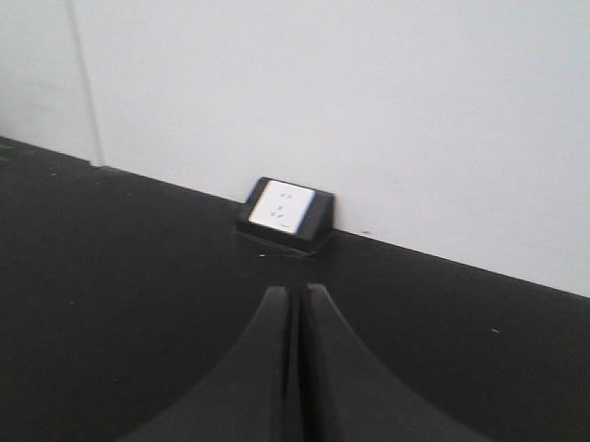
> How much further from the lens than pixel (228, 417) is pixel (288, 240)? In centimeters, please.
68.0 cm
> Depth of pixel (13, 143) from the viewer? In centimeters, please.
114.8 cm
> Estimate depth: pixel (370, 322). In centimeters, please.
60.7 cm
